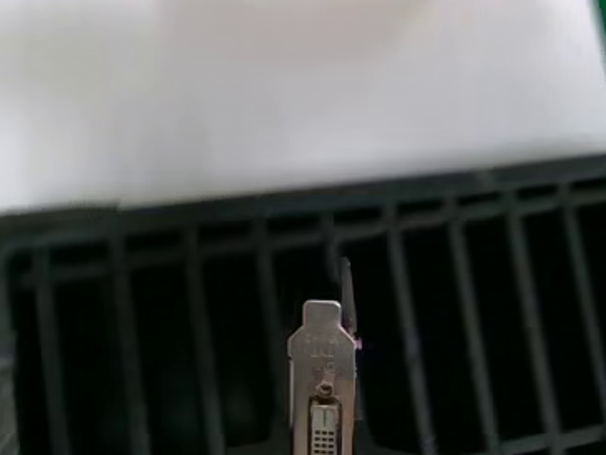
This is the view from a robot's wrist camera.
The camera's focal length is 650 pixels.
Is pixel (103,138) in excess of 70 cm from the lens? Reply YES or NO. NO
Estimate depth: pixel (352,138). In cm, please. 51.4 cm
Estimate how far from the lens pixel (400,160) is. In cm, please. 52.1 cm
Tell me how far into the scene pixel (43,44) sits, measured from the camera. In cm, please. 46.7 cm
Of the two, pixel (533,449) and pixel (200,95), which is closest to the camera? pixel (533,449)
What's the distance to pixel (379,52) from the camera position (cm)? 52.7 cm
